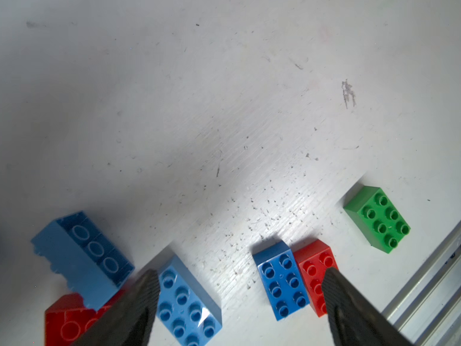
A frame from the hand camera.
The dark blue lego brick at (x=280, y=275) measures 3 centimetres across.
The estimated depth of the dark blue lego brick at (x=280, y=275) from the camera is 16 centimetres.
